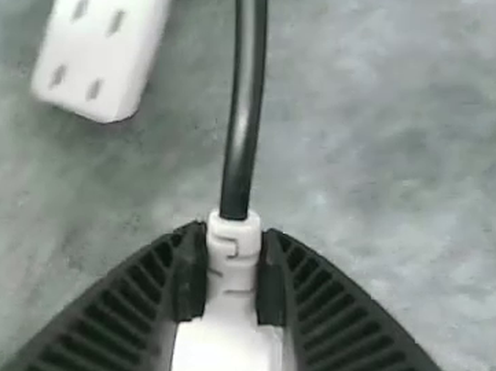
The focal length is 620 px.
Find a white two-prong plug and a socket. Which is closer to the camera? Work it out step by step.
White two-prong plug: at (227, 331), depth: about 12.8 cm
Socket: at (105, 36), depth: about 19.1 cm
Comparison: 12.8 < 19.1
Answer: white two-prong plug
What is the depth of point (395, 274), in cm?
20.8
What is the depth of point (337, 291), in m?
0.111
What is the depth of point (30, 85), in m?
0.217
